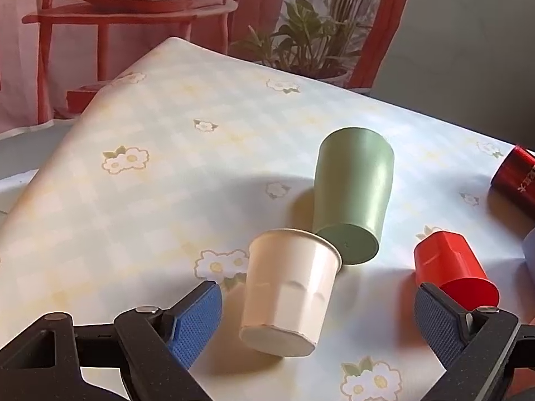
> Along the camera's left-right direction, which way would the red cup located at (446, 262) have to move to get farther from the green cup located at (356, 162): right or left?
right
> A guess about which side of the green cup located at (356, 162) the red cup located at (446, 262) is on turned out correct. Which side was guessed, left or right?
right
